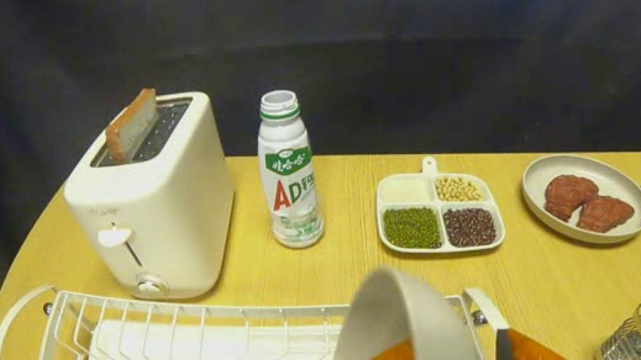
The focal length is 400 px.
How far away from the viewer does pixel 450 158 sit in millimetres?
605

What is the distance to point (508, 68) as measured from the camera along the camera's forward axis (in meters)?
0.67

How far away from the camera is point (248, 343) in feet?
1.16

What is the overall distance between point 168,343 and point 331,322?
0.563 feet

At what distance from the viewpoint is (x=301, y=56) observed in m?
0.65

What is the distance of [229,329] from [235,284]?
70 millimetres

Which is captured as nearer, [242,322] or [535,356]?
[535,356]

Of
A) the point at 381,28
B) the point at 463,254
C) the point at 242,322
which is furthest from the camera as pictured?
the point at 381,28

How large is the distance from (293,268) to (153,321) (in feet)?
0.58

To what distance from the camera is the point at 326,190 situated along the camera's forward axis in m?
0.56

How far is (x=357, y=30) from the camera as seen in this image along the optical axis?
63.1 cm

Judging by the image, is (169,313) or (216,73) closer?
(169,313)

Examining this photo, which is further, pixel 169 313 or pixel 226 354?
pixel 169 313

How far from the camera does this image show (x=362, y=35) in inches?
25.00

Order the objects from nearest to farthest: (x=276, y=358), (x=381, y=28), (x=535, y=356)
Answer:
(x=535, y=356) → (x=276, y=358) → (x=381, y=28)

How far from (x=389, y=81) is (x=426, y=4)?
169 mm

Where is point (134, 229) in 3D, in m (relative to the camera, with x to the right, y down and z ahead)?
(-0.174, 0.048, 0.335)

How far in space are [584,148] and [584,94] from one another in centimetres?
15.6

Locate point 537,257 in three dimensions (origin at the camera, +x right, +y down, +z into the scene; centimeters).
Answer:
(24.7, 10.7, 41.3)

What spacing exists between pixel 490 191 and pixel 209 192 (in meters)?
0.37

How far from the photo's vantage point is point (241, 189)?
574 millimetres

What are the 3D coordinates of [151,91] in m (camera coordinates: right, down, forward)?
(-0.207, -0.111, 0.434)

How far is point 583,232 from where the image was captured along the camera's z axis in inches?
15.91
